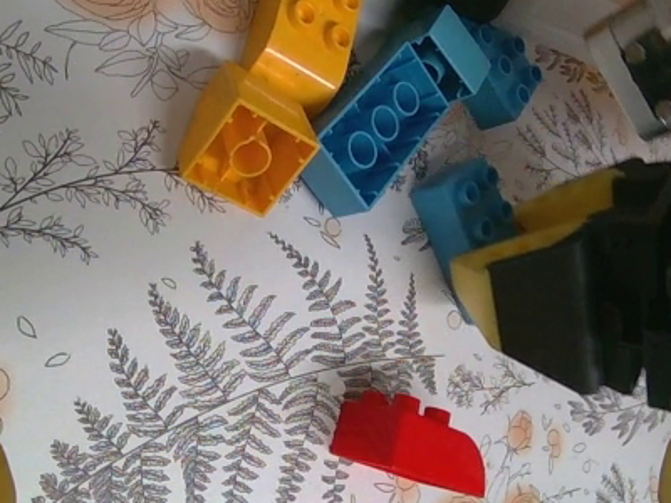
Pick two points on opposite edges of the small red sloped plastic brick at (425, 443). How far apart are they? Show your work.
True size: about 5.3 cm
Opposite edges: (340, 415), (483, 462)
Size in pixels = sqrt((483 - 340)^2 + (462 - 415)^2) = 151 px
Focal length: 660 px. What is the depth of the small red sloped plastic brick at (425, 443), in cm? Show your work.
Distance = focal length * true size / size in pixels = 660 * 5.3 / 151 = 23.2 cm
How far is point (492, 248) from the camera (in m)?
0.25
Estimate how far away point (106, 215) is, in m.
0.19
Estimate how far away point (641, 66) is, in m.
0.19
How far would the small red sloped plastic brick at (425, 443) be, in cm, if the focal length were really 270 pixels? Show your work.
Distance = focal length * true size / size in pixels = 270 * 5.3 / 151 = 9.5 cm
